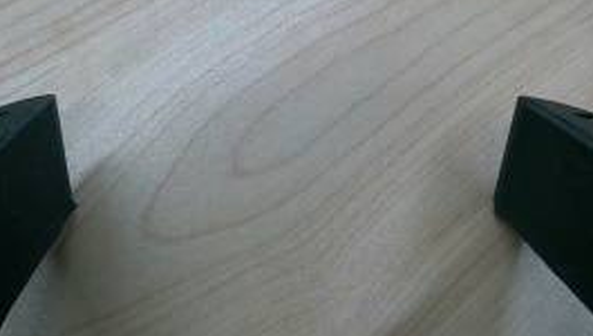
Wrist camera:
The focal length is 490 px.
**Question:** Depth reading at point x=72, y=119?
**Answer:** about 10.2cm

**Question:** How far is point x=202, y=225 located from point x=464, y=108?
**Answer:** about 6.4cm

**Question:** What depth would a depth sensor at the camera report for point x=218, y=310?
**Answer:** about 9.3cm

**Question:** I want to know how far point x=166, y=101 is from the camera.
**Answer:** about 10.6cm

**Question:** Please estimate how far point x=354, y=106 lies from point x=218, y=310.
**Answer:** about 5.2cm

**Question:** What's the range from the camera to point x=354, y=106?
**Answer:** about 11.0cm

